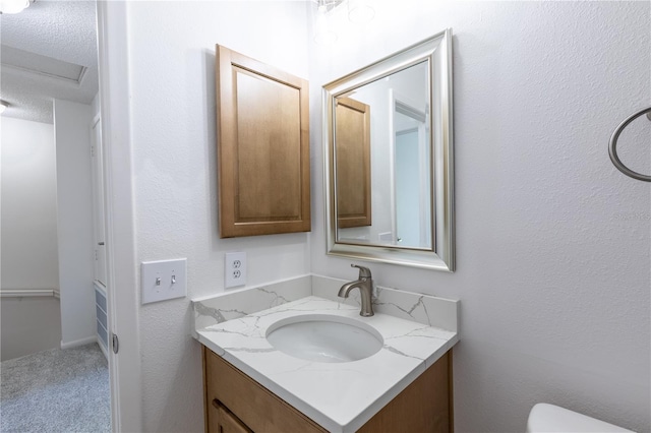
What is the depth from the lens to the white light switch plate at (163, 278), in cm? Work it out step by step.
Edges: (140, 281), (187, 281)
True size parallel to the image plane ≈ 14.4 cm
Size in the image = 187 − 140 = 47 px
Focal length ≈ 300 px
Depth = focal length × true size ÷ size in the image = 300 × 14.4 ÷ 47 = 91.9 cm
